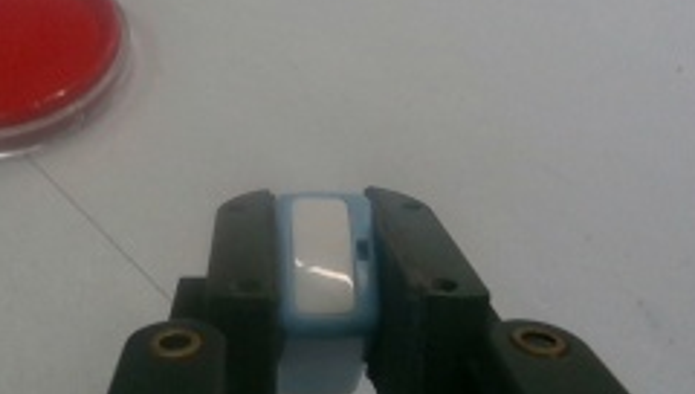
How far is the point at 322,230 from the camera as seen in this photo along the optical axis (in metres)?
0.093

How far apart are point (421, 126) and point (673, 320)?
88 millimetres

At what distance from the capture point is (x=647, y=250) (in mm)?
189

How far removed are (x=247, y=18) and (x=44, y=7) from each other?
2.81 inches

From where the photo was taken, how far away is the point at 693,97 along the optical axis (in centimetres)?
22.8

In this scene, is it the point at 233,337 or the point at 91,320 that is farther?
the point at 91,320

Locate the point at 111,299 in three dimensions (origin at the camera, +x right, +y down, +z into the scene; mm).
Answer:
(-63, 27, 160)

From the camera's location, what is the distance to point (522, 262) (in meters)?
0.182

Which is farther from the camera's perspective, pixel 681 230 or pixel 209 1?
pixel 209 1

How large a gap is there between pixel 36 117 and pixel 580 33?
19.0cm

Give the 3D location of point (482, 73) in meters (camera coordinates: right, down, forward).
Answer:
(0.045, -0.042, 0.224)

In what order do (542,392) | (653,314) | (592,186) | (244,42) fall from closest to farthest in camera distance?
1. (542,392)
2. (653,314)
3. (592,186)
4. (244,42)

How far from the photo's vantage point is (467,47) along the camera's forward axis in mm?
232

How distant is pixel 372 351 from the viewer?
9.1 cm

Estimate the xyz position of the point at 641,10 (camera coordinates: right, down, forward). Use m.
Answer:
(0.109, -0.070, 0.253)

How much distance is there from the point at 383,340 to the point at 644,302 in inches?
4.67

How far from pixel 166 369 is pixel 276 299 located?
16mm

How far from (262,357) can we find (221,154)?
0.410ft

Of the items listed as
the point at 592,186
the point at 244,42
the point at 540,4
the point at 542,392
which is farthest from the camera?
the point at 540,4

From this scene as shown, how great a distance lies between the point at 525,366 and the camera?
0.226 ft

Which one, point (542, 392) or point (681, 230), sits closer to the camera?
point (542, 392)

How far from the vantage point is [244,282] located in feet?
0.250

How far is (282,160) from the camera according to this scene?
0.634 ft
